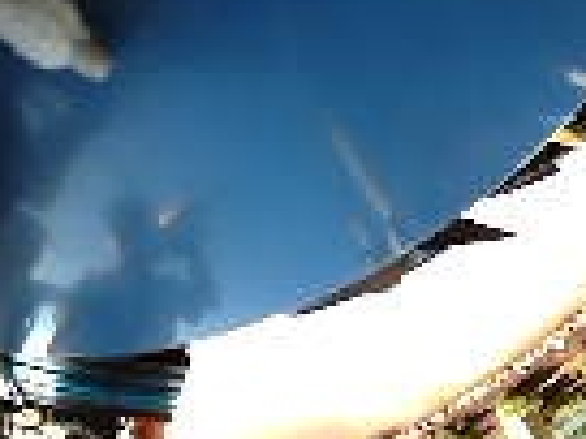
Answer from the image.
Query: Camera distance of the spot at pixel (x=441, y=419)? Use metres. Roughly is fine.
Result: roughly 3.51 metres
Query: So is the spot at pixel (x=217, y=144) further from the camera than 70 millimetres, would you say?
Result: yes
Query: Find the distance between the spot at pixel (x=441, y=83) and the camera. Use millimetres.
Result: roughly 147 millimetres
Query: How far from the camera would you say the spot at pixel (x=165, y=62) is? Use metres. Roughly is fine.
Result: roughly 0.12 metres
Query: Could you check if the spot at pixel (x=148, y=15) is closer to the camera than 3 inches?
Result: no
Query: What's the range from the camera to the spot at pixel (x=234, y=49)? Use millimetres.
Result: roughly 124 millimetres
